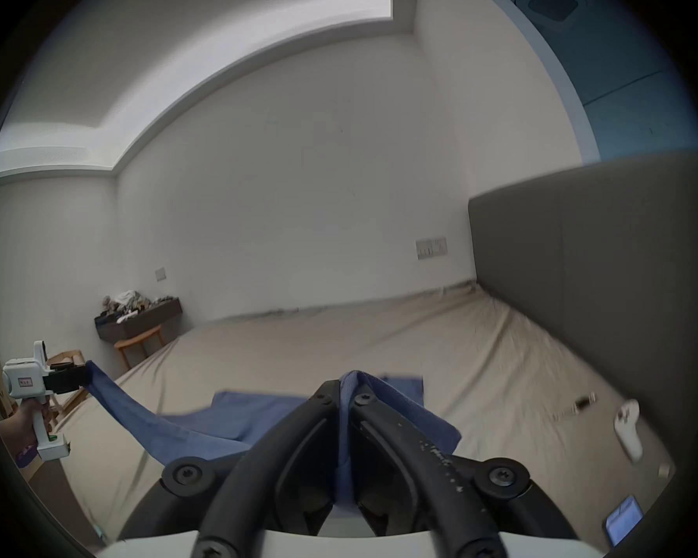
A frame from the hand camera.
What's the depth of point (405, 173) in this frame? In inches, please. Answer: about 44.9 in
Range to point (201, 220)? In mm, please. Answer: about 1372 mm
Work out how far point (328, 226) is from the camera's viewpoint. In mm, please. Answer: about 1267 mm
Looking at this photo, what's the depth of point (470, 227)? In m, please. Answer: about 1.090 m
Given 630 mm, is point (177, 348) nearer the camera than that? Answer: no
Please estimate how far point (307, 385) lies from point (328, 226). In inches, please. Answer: about 35.9 in
